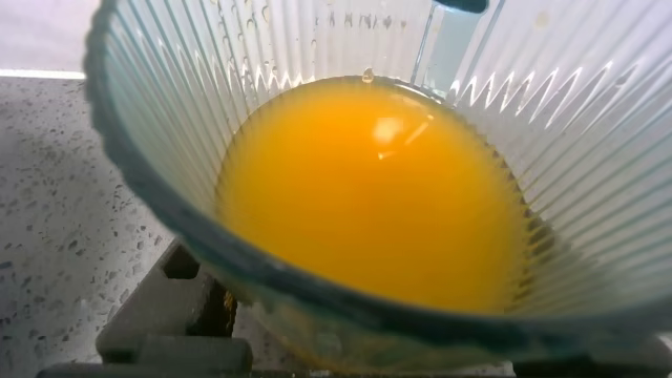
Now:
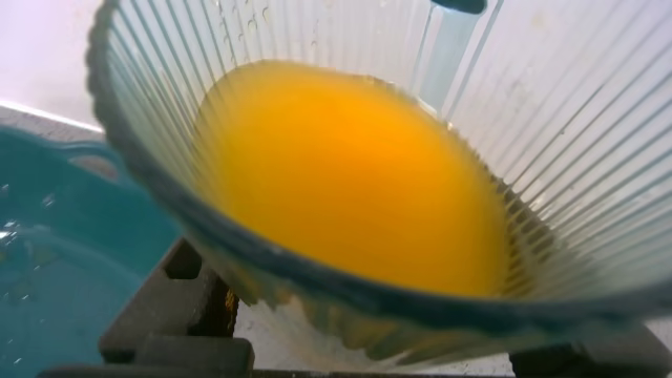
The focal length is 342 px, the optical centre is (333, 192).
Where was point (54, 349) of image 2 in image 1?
out of view
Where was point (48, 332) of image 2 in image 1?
out of view
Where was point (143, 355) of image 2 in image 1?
on the gripper
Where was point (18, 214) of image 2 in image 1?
out of view
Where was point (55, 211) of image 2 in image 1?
out of view
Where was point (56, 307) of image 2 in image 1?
out of view
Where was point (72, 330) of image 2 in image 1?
out of view
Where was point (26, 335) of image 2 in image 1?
out of view
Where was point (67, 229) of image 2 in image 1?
out of view
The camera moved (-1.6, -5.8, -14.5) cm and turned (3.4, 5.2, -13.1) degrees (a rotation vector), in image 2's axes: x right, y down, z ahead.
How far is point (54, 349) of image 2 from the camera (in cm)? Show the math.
Same point in image 1: out of view, so can't triangulate
Depth: about 21.3 cm
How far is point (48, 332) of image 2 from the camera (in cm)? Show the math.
Same point in image 1: out of view, so can't triangulate
Depth: about 21.7 cm
